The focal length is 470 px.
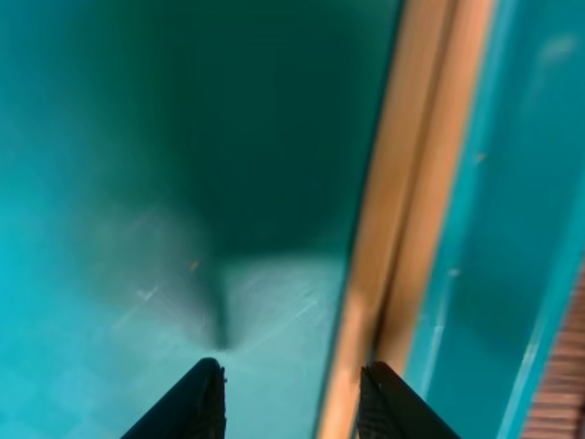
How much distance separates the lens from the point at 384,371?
0.282 ft

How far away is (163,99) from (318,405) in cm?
7.6

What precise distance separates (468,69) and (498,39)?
0.033ft

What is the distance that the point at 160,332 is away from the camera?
0.100m

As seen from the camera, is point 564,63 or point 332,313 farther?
point 332,313

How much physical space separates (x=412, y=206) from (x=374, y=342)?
30 millimetres

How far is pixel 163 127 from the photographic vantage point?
0.264ft

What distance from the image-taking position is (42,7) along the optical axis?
7.2cm

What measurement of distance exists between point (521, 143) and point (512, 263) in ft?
0.074

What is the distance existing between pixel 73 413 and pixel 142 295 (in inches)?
1.55

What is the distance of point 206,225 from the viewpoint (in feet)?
0.291

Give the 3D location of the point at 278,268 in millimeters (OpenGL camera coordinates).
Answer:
(-3, -10, -93)

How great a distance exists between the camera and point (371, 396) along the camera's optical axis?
3.33 inches

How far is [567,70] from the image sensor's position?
74 millimetres

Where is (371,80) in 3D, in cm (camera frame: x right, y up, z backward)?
(1.3, 2.3, -7.7)

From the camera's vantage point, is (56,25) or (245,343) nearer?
(56,25)

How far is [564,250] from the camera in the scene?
81 mm

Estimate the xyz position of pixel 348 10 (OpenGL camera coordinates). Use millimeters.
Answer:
(9, 33, -73)

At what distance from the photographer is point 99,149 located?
0.082m

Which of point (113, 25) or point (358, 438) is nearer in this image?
point (113, 25)

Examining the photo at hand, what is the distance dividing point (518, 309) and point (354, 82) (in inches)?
2.09
